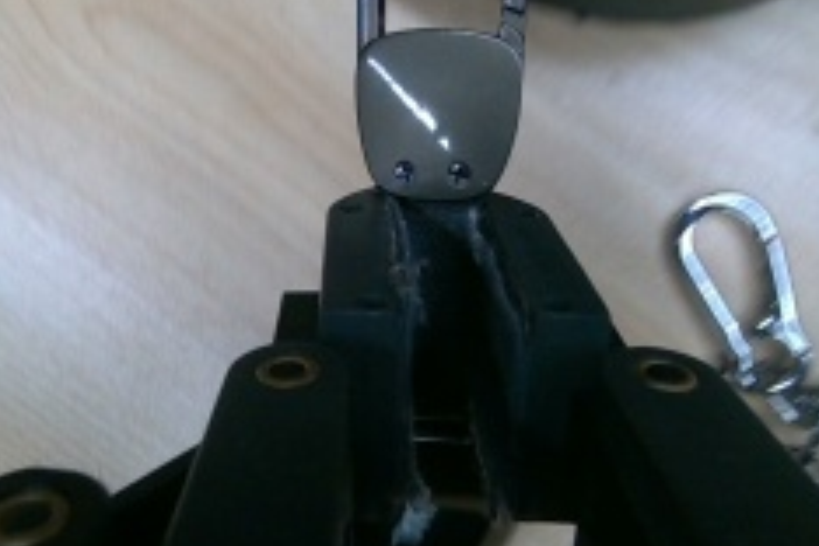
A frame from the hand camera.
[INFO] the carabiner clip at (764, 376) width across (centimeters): 1.9
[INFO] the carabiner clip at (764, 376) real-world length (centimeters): 4.7
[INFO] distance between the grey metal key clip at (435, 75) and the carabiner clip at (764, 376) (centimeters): 11.9
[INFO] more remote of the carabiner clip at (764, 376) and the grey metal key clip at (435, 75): carabiner clip
